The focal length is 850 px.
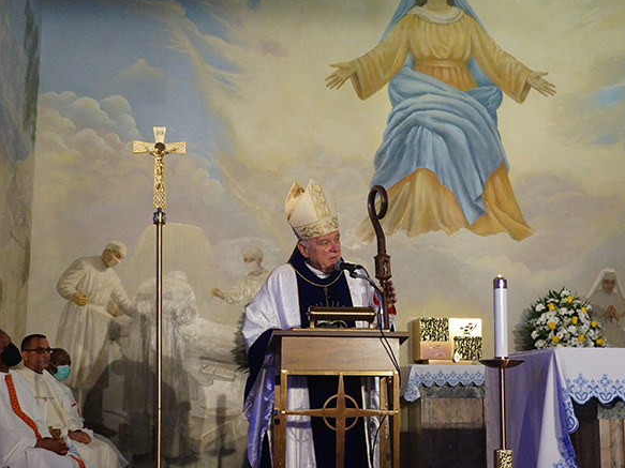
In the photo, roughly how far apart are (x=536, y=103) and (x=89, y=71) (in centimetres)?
483

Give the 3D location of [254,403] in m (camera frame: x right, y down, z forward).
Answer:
(-0.35, 1.02, 5.15)

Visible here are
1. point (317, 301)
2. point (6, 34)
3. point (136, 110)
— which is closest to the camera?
point (317, 301)

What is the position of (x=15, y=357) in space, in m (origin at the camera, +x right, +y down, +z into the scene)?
(-1.94, 0.81, 5.64)

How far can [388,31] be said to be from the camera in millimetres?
9339

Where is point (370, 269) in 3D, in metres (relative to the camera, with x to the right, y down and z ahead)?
(0.60, 0.37, 8.82)

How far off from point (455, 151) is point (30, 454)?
5.53 meters

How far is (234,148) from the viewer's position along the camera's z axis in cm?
885

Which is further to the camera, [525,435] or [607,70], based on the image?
[607,70]

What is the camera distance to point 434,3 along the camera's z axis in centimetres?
948

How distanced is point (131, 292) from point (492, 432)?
4.28 meters

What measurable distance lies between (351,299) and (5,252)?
3.39 m

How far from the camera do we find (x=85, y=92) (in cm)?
863

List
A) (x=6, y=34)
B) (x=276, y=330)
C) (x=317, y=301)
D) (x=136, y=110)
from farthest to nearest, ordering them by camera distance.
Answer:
(x=136, y=110), (x=6, y=34), (x=317, y=301), (x=276, y=330)

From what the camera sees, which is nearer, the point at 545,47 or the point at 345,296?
the point at 345,296

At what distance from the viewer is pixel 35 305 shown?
8206 mm

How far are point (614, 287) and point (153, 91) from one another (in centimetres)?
534

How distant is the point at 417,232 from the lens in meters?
9.03

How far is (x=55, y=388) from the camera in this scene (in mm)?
6881

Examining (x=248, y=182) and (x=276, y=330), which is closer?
(x=276, y=330)

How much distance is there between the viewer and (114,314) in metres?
8.33

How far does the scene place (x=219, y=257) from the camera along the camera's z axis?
8623 mm

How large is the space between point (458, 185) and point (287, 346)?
5.29 meters
